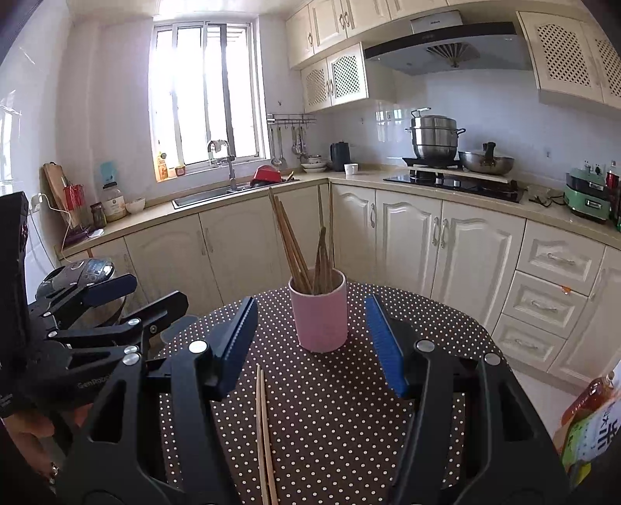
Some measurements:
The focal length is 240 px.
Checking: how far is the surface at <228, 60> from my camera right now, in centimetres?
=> approximately 153.6 centimetres
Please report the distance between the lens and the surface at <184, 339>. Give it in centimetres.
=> approximately 36.7 centimetres
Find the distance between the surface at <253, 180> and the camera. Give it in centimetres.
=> approximately 154.5 centimetres
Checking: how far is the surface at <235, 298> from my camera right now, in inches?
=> approximately 54.5 inches
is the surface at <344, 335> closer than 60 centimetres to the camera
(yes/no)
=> yes
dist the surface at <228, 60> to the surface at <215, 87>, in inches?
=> approximately 12.1 inches
